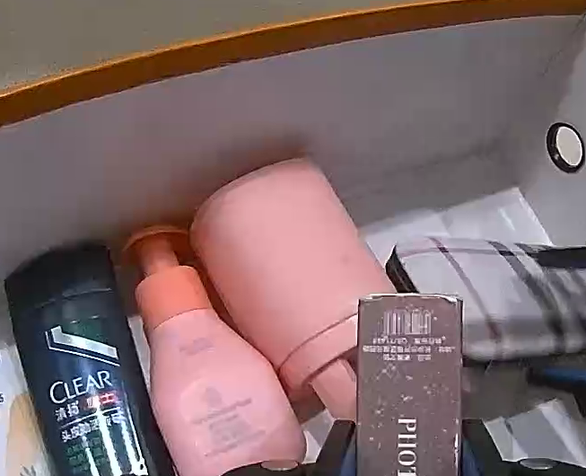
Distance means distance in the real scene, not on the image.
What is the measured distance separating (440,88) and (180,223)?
0.111 metres

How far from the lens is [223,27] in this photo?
341 millimetres

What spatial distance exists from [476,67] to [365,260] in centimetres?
8.8

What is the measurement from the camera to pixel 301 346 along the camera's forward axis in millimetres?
212

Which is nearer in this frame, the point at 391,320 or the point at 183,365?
the point at 391,320

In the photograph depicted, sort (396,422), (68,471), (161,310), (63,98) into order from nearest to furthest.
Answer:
(396,422)
(63,98)
(68,471)
(161,310)

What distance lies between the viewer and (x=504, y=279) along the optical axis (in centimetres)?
24.6

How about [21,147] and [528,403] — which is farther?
[528,403]

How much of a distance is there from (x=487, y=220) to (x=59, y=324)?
18.4cm

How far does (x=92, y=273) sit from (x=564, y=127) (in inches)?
7.98

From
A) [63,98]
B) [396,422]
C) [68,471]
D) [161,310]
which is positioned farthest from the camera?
[161,310]

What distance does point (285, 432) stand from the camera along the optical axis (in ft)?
0.663

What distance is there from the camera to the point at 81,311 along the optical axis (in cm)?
22.0

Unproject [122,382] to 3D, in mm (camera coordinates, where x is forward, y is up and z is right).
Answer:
(211, -46, -57)

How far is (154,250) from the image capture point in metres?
0.238

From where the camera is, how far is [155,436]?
206 mm

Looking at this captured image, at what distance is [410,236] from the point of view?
0.904 feet

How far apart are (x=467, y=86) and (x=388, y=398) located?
0.163 meters

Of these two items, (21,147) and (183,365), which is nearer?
(21,147)

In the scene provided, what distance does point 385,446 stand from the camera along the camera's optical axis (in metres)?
0.129

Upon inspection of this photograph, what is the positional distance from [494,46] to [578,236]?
3.95 inches

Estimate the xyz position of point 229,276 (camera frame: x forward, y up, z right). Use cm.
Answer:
(22.5, -1.3, -2.2)

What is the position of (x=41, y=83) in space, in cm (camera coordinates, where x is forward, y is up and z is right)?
(16.5, 4.1, -6.7)
